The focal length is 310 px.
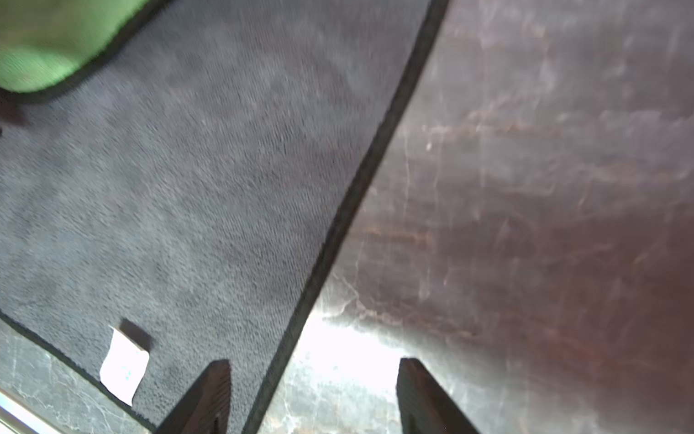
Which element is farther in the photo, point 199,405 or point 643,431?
point 643,431

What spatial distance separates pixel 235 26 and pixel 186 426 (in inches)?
6.66

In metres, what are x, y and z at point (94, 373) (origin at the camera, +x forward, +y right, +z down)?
(0.176, -0.157, 0.091)

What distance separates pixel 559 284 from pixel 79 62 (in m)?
0.28

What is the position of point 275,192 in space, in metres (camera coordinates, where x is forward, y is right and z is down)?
(0.159, -0.039, -0.012)

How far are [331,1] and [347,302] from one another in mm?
142

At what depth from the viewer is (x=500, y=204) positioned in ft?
0.49

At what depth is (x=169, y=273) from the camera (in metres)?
0.17

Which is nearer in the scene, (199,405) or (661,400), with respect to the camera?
(199,405)

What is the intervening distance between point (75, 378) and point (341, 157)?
211 mm

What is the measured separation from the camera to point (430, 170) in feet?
0.50

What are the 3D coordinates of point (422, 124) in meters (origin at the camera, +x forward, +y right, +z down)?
(0.151, 0.035, -0.041)

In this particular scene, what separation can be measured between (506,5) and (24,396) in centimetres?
35.2

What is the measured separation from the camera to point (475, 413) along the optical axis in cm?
15.4

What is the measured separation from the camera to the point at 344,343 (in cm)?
15.9

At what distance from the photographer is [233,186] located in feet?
0.53

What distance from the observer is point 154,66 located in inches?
6.42

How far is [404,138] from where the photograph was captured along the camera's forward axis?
5.97 inches

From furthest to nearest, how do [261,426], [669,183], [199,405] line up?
[261,426]
[669,183]
[199,405]

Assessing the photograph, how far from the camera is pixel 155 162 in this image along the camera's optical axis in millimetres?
165

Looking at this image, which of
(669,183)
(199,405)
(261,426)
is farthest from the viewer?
(261,426)
